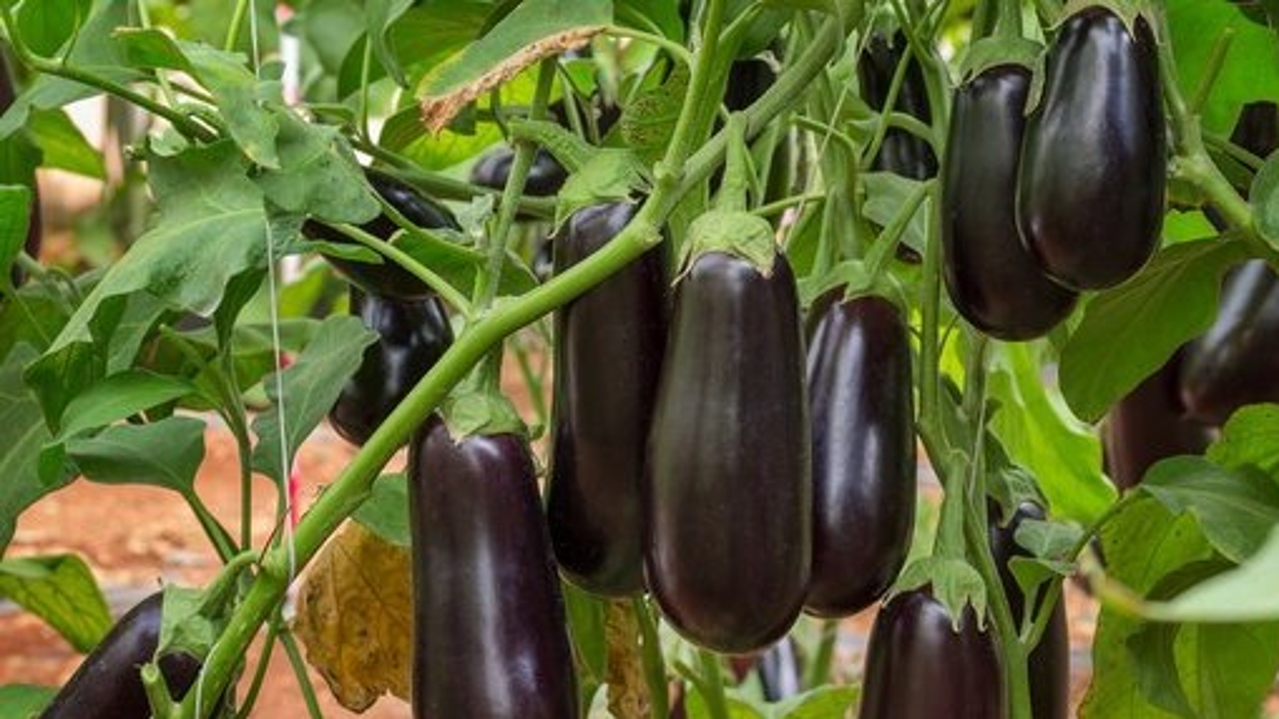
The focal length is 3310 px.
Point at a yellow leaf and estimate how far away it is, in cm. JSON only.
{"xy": [358, 617], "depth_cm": 181.5}
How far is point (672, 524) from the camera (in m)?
1.417
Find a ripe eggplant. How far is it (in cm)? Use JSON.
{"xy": [732, 458], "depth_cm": 141.2}
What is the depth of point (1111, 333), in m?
1.784
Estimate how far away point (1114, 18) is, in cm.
144.5
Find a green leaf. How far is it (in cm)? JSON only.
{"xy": [1184, 700], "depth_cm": 169.8}
